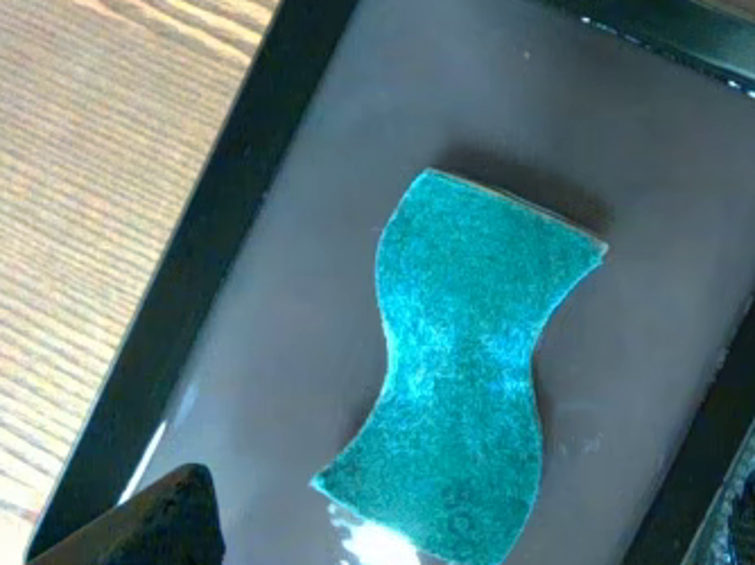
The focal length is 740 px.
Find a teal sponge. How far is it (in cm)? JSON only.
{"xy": [460, 371], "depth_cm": 23.6}
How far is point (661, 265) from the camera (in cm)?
25.8
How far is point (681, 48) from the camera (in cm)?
25.5
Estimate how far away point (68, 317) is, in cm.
28.3
